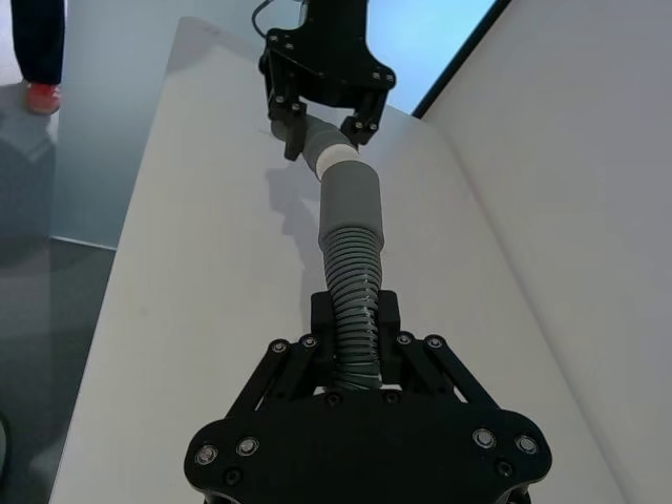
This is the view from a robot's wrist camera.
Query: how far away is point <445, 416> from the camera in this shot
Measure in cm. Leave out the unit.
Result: 11.2
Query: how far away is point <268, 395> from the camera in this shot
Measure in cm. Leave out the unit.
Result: 13.5
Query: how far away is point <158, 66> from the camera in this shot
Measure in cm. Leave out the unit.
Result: 80.8
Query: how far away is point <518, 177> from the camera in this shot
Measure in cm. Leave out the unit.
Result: 65.1
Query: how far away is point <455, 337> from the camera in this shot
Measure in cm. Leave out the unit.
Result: 43.8
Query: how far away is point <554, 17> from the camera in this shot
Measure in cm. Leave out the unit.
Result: 67.5
